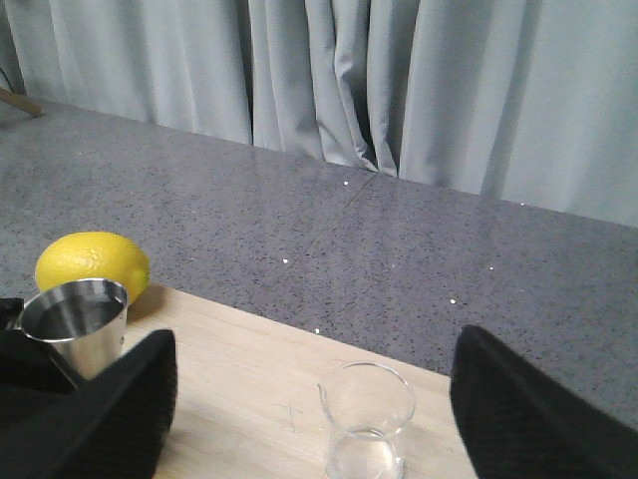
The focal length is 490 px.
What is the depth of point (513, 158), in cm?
59.7
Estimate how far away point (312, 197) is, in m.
0.599
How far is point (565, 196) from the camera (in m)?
0.565
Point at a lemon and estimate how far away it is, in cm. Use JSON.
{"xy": [107, 254], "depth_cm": 35.8}
